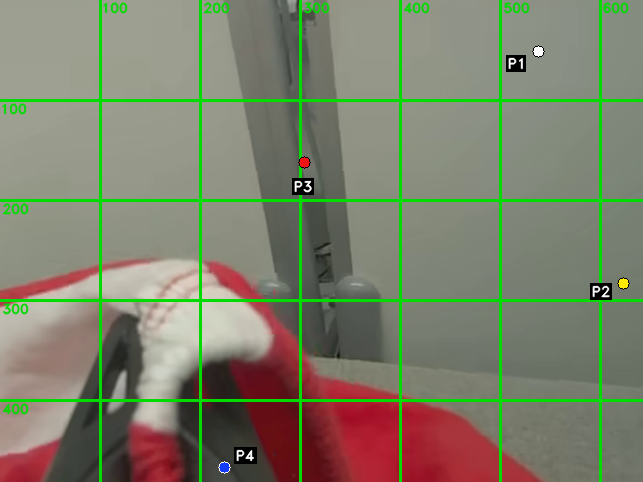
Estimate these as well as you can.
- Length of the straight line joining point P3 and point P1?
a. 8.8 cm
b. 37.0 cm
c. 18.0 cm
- c.
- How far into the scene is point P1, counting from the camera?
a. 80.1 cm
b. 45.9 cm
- b.
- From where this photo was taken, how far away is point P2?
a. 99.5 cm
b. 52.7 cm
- b.
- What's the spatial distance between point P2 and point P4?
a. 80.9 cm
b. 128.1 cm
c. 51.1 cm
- c.
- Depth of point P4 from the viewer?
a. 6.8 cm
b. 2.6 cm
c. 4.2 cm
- a.
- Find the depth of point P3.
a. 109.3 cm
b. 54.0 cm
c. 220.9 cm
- b.
